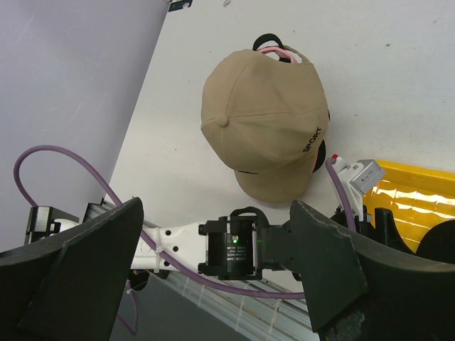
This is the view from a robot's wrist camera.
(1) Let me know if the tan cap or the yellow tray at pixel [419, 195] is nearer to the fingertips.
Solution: tan cap
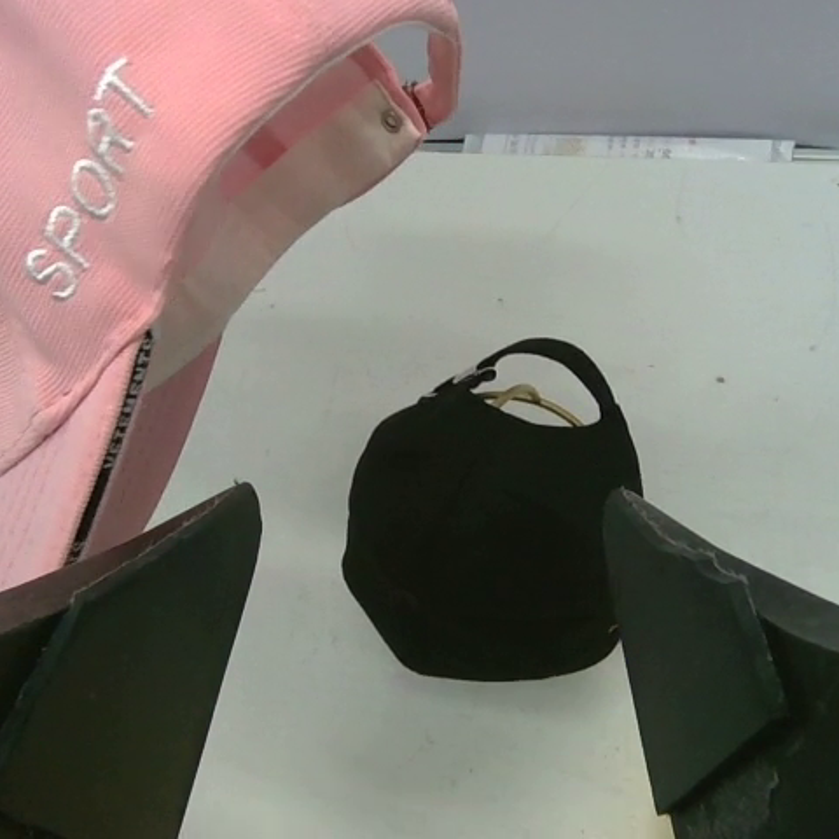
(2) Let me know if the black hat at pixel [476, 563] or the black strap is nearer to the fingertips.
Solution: black hat
